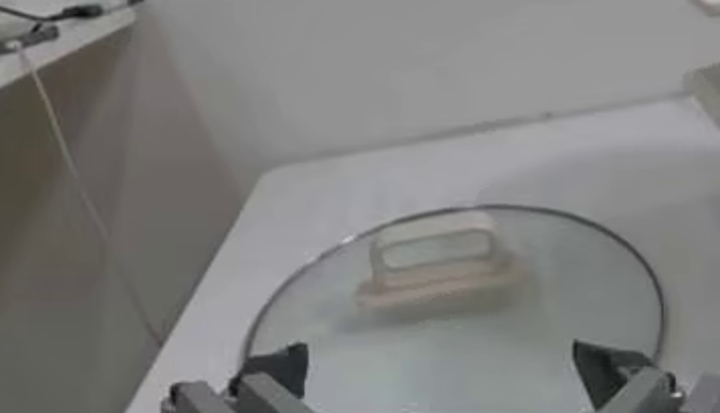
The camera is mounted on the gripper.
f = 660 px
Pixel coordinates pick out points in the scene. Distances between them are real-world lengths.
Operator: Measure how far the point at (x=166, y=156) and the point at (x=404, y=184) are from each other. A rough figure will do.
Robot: Somewhere around 0.32 metres.
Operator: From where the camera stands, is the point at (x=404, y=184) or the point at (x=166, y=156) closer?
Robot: The point at (x=404, y=184) is in front.
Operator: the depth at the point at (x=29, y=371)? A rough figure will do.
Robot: It's about 1.00 metres away.
